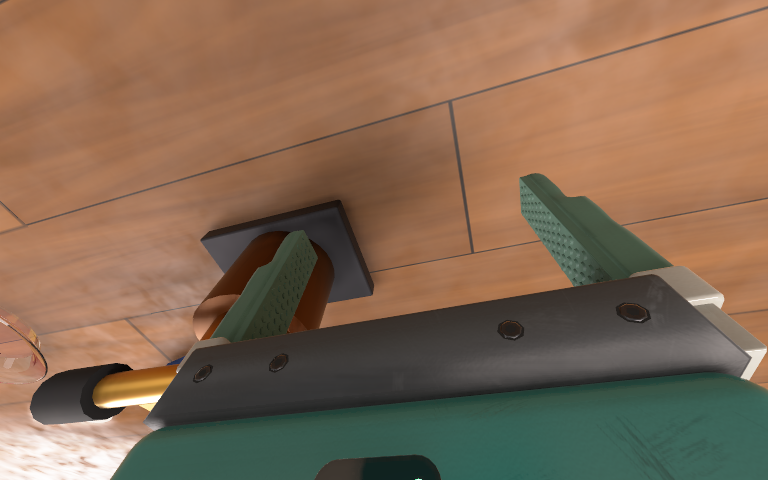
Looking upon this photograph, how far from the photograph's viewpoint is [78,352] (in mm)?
356

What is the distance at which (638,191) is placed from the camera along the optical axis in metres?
0.205

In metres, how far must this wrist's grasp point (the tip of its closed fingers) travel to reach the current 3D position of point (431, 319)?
0.092

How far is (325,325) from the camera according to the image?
30.2 cm

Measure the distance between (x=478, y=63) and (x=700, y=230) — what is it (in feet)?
0.697

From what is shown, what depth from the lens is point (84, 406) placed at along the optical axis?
16.8 centimetres

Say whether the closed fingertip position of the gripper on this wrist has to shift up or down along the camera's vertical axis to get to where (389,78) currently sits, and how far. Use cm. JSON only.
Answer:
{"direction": "up", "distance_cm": 8.8}

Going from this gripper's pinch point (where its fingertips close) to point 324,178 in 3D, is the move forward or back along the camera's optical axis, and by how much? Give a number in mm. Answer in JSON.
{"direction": "forward", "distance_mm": 62}

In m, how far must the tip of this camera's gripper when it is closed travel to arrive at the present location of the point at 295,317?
0.088

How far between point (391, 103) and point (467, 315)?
16.0cm

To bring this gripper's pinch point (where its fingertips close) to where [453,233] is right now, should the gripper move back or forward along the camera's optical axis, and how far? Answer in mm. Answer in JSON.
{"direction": "forward", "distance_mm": 81}

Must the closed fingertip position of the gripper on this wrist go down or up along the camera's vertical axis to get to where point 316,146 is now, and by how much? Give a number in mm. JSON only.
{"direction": "up", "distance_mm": 55}

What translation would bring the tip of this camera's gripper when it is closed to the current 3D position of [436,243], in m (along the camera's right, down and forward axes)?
(0.031, 0.013, 0.087)

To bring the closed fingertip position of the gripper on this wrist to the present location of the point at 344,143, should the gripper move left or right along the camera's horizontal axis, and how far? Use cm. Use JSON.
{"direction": "left", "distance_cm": 4.0}

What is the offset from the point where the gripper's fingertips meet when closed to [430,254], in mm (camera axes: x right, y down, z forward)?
(27, 22, 94)

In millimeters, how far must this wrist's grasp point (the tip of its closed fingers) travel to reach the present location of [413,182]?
68

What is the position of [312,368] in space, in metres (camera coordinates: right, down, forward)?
(-0.015, 0.027, 0.062)

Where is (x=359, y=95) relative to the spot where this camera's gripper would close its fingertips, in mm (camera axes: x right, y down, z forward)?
(-28, -81, 31)

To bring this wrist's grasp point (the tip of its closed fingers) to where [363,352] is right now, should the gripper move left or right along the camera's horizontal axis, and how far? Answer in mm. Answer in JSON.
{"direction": "left", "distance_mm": 17}

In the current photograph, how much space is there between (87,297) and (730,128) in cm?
55.1
